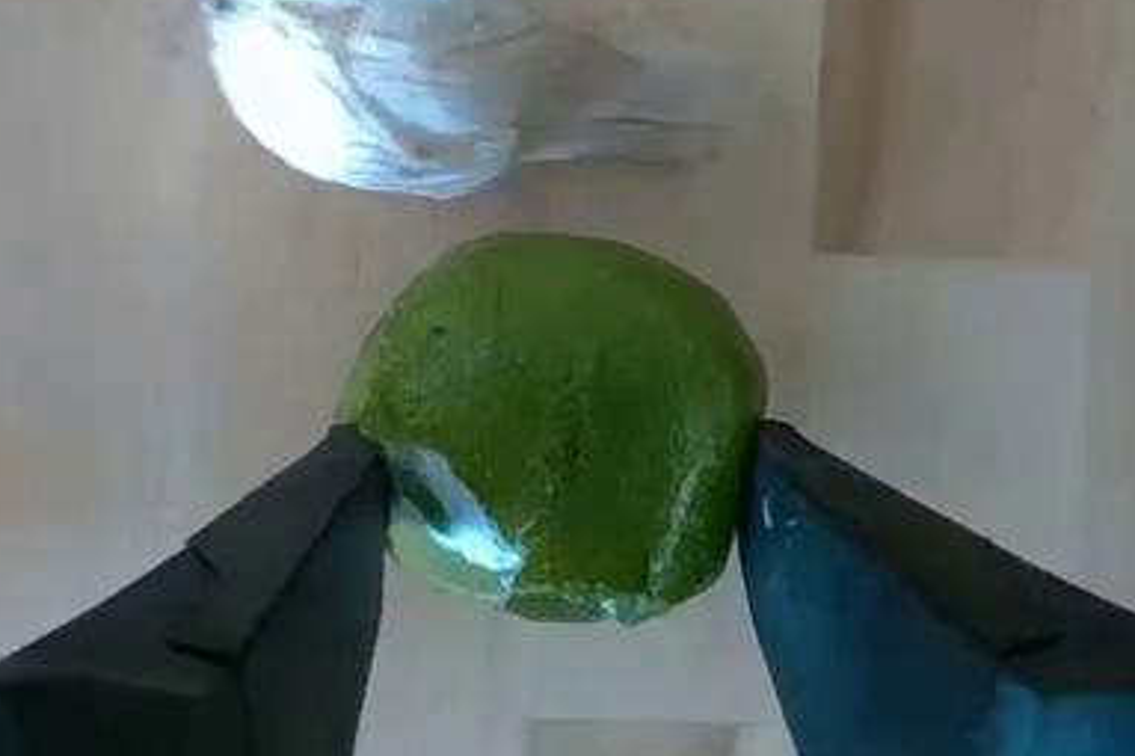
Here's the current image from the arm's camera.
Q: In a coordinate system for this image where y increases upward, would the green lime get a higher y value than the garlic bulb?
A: no
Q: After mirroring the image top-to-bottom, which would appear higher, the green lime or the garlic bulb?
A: the green lime
